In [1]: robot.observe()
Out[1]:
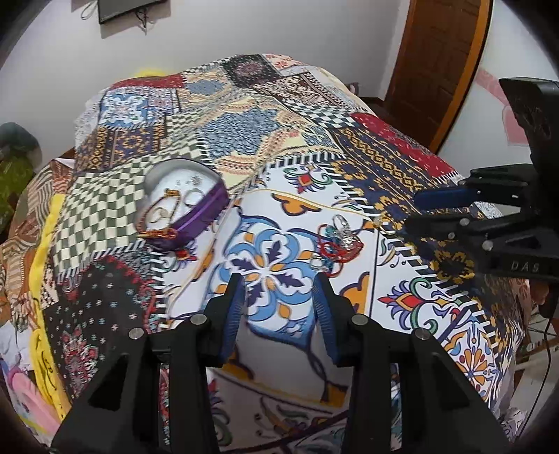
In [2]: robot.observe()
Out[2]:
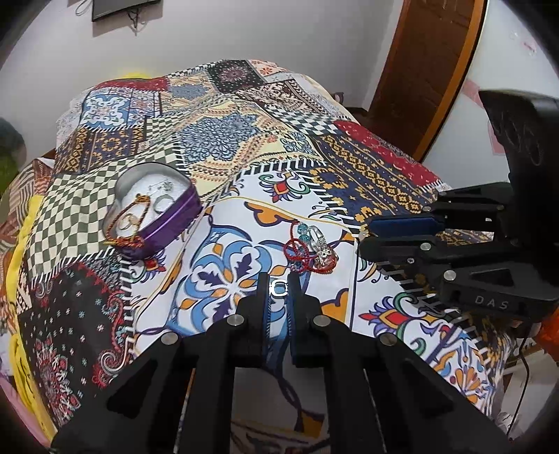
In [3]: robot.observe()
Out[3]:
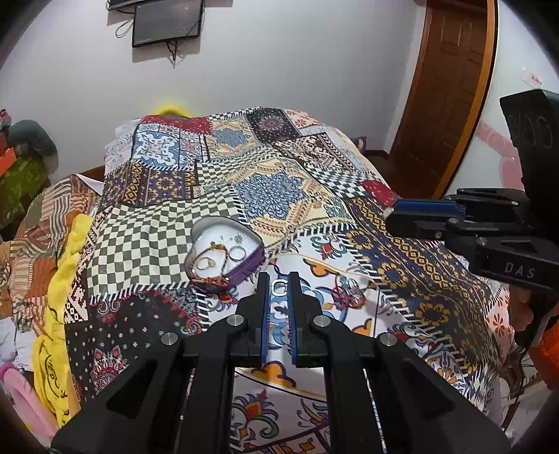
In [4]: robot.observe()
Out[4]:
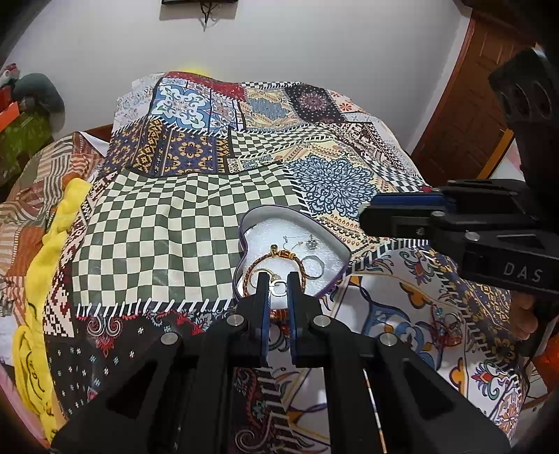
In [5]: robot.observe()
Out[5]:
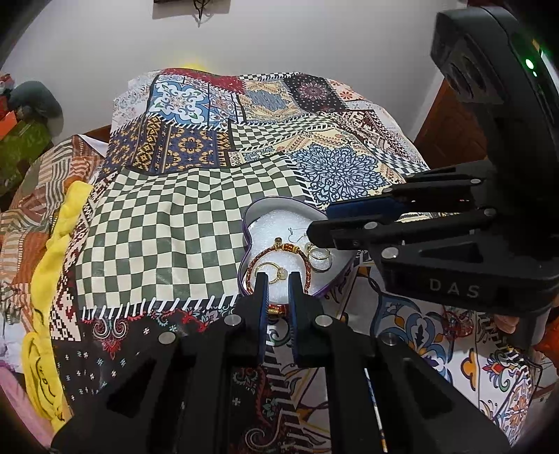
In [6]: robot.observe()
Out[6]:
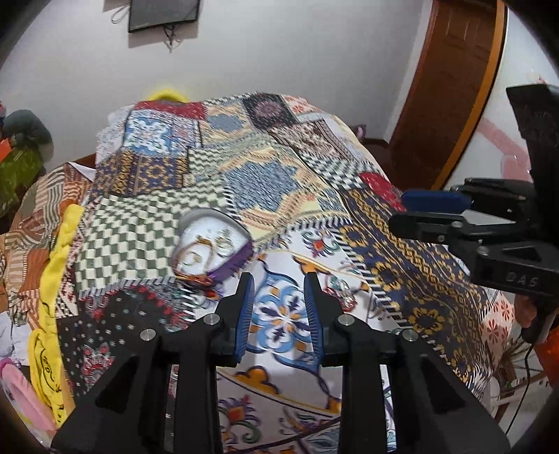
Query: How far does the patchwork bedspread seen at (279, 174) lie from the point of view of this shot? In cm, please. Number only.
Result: 36.9
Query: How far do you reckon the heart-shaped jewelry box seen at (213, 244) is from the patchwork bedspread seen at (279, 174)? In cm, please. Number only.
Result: 18.2
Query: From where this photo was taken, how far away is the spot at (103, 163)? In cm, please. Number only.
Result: 37.4
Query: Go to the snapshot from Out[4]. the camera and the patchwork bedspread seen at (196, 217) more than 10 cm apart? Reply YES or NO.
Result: YES
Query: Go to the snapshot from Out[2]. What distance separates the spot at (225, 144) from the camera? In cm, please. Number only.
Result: 27.0
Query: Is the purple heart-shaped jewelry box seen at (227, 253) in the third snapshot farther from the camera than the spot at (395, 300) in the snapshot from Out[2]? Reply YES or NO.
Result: YES
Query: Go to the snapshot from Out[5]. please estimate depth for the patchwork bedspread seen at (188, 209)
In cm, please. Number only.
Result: 21.0
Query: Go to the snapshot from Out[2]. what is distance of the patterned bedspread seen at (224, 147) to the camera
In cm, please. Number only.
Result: 26.5
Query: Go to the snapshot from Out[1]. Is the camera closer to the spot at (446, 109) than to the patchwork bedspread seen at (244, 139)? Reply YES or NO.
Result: NO
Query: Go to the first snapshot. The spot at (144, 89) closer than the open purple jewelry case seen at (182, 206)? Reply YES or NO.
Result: NO
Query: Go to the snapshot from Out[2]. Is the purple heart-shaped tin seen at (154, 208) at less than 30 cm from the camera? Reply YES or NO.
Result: YES
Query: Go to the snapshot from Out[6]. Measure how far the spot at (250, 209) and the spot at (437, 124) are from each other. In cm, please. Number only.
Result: 195.9
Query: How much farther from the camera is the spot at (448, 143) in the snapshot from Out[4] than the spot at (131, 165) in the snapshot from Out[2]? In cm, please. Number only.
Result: 115.9
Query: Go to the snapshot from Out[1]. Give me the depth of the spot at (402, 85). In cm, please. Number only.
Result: 145.2
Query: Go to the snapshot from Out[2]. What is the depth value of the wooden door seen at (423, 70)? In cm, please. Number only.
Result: 113.8
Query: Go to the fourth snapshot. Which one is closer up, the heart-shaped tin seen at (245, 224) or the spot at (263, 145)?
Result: heart-shaped tin seen at (245, 224)
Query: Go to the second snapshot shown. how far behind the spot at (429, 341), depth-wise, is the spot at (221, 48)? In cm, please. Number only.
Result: 87.4
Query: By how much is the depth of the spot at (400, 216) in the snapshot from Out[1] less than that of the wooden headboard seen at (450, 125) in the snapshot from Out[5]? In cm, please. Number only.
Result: 114.5
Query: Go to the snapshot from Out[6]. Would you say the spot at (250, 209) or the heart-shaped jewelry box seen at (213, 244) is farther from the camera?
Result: spot at (250, 209)
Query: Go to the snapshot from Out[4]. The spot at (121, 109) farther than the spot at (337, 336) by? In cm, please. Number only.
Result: 24.8
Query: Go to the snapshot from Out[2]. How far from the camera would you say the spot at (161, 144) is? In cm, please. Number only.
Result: 27.0
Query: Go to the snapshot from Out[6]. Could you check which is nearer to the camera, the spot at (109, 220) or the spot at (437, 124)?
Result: spot at (109, 220)
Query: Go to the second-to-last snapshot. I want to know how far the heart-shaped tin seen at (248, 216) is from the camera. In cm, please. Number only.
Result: 18.7
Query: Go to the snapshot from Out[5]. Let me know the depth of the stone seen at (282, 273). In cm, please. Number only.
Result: 16.3
